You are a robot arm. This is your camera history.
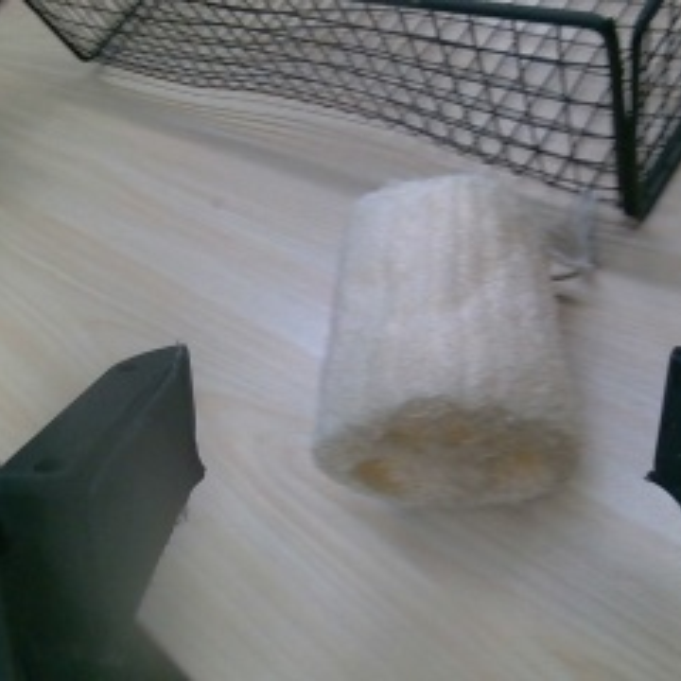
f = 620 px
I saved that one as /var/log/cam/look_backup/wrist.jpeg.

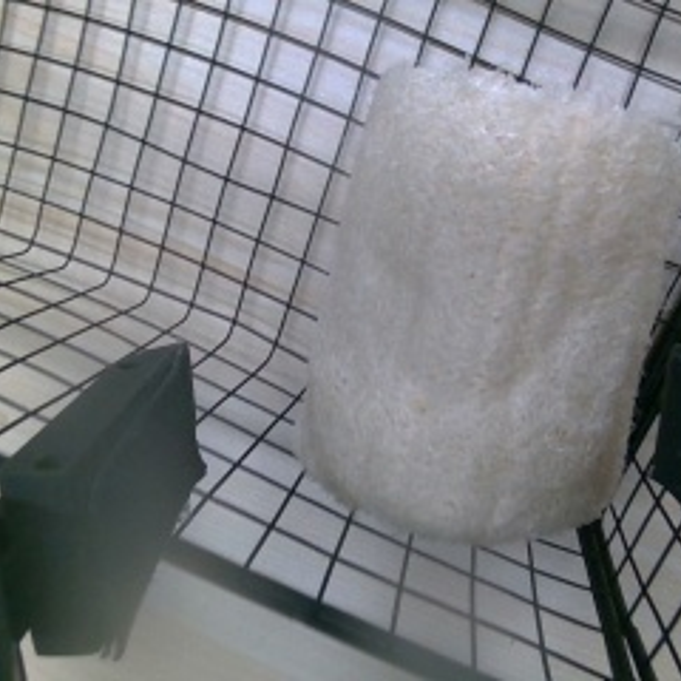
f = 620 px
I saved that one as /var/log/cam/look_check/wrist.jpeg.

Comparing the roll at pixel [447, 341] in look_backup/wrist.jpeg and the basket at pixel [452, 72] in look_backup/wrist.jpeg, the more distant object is the basket.
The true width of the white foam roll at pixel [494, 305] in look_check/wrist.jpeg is 5.5 cm.
